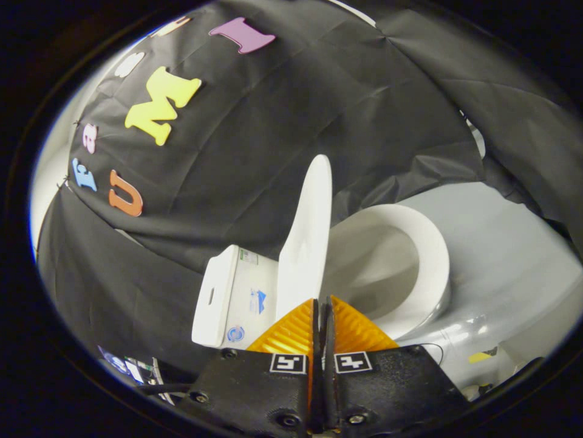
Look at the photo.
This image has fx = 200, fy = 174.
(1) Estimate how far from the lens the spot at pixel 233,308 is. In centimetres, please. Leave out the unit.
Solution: 44.4
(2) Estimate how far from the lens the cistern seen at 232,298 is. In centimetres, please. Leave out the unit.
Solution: 46.7
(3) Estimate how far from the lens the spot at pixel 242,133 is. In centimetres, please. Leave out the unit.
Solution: 74.4
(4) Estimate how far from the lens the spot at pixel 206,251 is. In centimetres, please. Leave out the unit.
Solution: 128.1
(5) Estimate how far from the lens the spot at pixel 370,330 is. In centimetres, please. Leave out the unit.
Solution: 8.9
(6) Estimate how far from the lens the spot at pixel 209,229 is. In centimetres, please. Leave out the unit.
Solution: 113.6
